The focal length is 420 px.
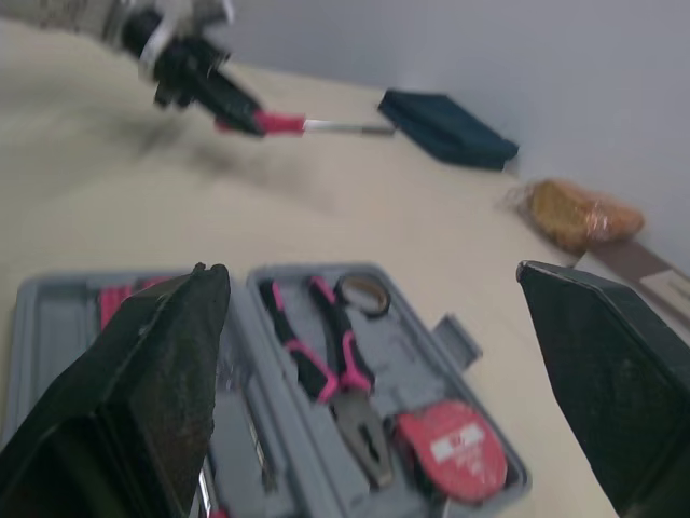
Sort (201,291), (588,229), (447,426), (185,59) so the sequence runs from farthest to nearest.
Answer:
(588,229) > (185,59) > (447,426) > (201,291)

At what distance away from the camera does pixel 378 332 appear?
31.0 centimetres

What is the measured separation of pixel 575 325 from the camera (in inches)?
3.02

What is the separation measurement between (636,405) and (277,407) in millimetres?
186

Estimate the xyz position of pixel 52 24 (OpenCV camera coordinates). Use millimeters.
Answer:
(-251, -198, 365)

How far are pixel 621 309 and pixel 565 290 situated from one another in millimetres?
14

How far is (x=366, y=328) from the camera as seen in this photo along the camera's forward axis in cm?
31.0

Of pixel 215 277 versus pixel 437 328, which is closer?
pixel 215 277

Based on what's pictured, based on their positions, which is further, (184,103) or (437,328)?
(184,103)

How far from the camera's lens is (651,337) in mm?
62

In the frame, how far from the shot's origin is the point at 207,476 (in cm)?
19.0

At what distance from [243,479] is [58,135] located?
34.4cm

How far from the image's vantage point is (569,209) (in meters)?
0.591

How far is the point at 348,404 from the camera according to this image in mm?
243

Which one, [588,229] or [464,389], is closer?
[464,389]

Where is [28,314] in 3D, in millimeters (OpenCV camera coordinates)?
(-164, 31, 220)

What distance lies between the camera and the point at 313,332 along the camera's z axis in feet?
0.941

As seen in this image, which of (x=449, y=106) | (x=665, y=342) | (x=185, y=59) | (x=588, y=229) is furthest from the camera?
(x=449, y=106)

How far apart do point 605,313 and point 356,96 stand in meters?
0.859

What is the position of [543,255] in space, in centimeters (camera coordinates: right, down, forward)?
(26.7, -0.1, 57.2)

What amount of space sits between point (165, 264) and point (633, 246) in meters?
0.634

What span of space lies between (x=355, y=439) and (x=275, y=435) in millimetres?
43

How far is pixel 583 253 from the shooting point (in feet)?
1.854
